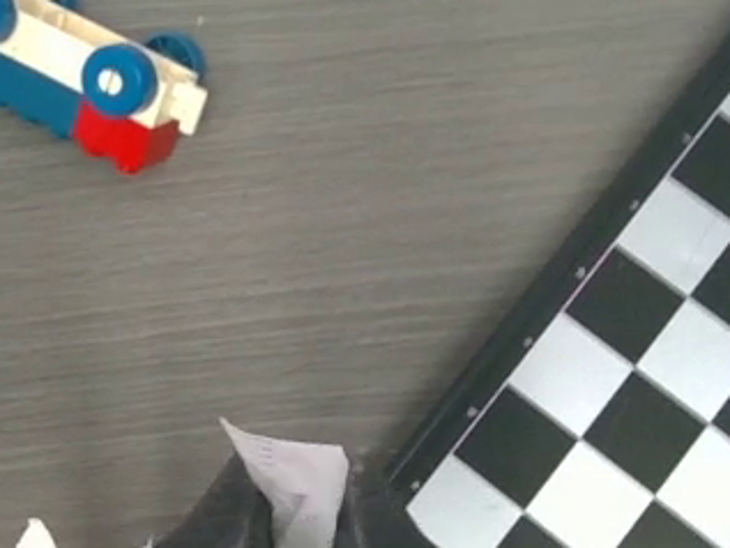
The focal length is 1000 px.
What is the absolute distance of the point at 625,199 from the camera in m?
0.409

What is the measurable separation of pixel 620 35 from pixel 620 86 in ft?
0.077

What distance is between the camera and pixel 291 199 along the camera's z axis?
1.402ft

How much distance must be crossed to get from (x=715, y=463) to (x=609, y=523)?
4.7cm

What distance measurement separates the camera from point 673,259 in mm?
403

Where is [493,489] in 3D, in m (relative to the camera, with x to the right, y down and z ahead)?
(0.049, 0.083, 0.381)

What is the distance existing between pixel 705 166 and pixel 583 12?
90 millimetres

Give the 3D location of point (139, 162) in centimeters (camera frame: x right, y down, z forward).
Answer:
(-9.2, -4.5, 40.7)

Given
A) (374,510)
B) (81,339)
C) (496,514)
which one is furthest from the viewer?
(81,339)

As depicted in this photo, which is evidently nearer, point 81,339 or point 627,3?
point 81,339

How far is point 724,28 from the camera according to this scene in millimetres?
447

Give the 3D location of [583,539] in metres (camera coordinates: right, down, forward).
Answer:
(0.083, 0.102, 0.377)

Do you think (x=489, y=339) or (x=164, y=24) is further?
(x=164, y=24)

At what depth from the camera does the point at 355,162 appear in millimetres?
431

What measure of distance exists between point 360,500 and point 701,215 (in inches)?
12.70

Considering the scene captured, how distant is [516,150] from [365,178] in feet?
0.216

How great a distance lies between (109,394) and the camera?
1.335 feet

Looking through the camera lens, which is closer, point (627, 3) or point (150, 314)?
point (150, 314)

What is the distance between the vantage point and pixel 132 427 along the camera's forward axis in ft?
1.325

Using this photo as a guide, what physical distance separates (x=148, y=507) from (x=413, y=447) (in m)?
0.111

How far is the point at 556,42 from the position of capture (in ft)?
1.461

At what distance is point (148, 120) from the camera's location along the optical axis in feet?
1.290

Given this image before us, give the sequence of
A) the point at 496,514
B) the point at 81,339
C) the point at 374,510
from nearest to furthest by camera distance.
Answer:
1. the point at 374,510
2. the point at 496,514
3. the point at 81,339
